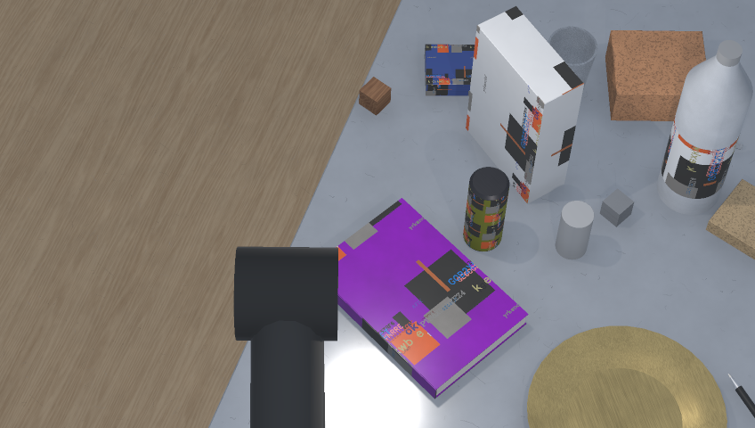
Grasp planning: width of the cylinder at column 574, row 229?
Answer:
The estimated width of the cylinder at column 574, row 229 is 0.04 metres.
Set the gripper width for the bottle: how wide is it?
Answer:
Measured across, the bottle comes to 0.09 metres.
